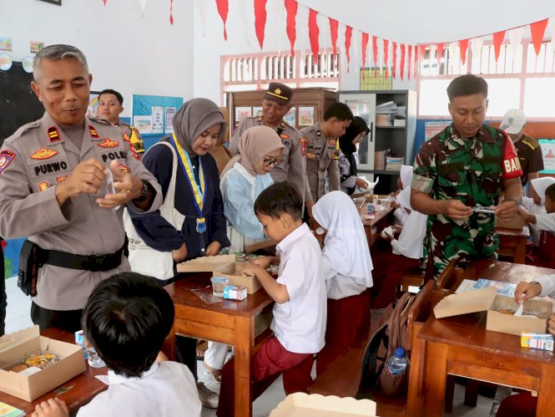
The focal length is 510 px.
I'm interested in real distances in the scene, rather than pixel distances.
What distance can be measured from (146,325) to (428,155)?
188 cm

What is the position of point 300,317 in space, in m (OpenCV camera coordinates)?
(0.10, 0.50, 2.33)

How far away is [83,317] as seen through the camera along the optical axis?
1262 millimetres

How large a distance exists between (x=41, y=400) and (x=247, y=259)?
4.72 ft

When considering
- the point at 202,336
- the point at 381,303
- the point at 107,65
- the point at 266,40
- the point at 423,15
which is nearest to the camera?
the point at 202,336

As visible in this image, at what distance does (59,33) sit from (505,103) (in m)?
5.77

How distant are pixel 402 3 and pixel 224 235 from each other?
6.14 meters

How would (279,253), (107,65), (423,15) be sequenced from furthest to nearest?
(423,15) > (107,65) > (279,253)

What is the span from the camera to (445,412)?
9.00 ft

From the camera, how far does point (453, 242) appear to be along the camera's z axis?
2680 mm

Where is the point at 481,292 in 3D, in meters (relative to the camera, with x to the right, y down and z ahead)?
(0.80, 0.33, 2.01)

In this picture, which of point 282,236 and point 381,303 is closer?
point 282,236

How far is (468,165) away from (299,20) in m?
6.53

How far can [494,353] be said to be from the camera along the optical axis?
173cm

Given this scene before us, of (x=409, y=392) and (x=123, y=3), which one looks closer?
(x=409, y=392)

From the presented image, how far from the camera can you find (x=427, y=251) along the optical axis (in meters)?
2.81

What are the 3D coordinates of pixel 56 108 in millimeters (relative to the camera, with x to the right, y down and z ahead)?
(-715, -324, 1640)

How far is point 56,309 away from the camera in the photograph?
1.73 metres

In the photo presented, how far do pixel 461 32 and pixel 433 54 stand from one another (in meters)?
0.51

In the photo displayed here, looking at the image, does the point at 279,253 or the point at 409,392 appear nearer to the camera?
the point at 409,392

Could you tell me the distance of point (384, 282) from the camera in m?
4.09

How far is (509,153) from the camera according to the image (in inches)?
102

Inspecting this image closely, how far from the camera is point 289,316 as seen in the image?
235cm
